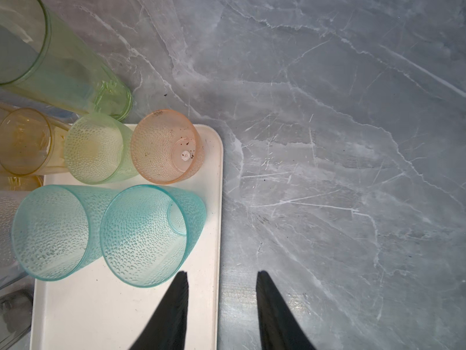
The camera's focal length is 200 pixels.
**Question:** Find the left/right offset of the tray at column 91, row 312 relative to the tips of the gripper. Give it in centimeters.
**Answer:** left by 19.3 centimeters

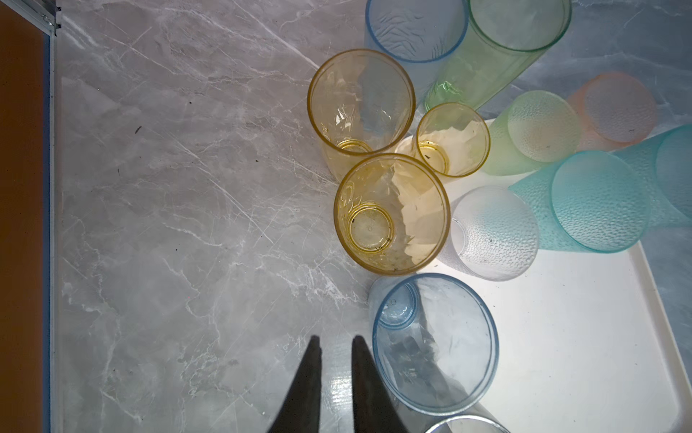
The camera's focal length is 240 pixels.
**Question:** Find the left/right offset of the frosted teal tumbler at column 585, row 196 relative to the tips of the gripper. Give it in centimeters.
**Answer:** right by 20.3 centimeters

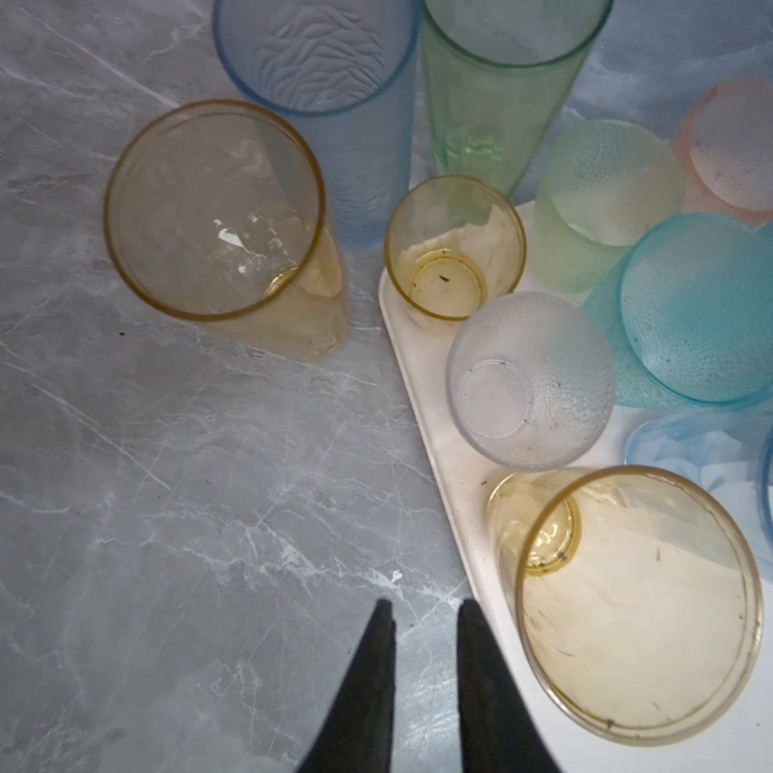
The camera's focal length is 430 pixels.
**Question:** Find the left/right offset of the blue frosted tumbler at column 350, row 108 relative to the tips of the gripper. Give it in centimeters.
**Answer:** left by 2.8 centimeters

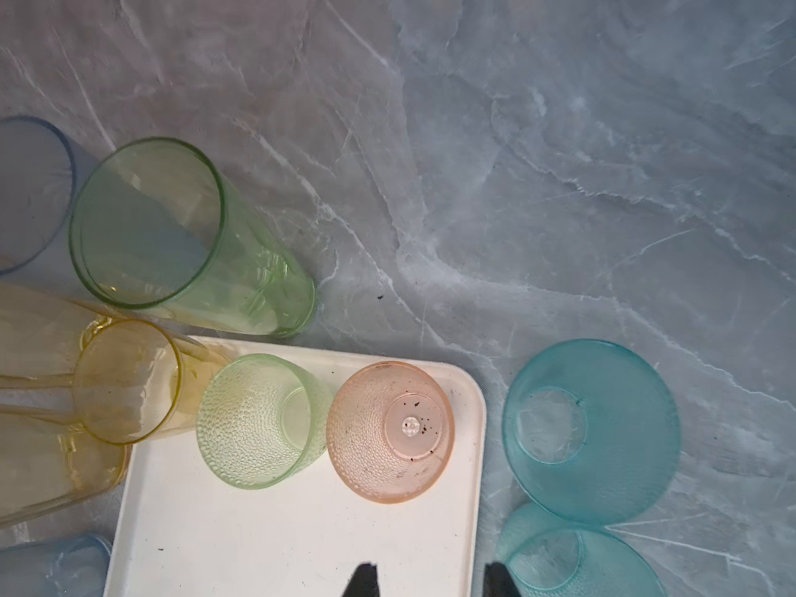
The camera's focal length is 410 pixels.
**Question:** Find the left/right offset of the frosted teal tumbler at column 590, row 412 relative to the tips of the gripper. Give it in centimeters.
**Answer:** right by 7.3 centimeters

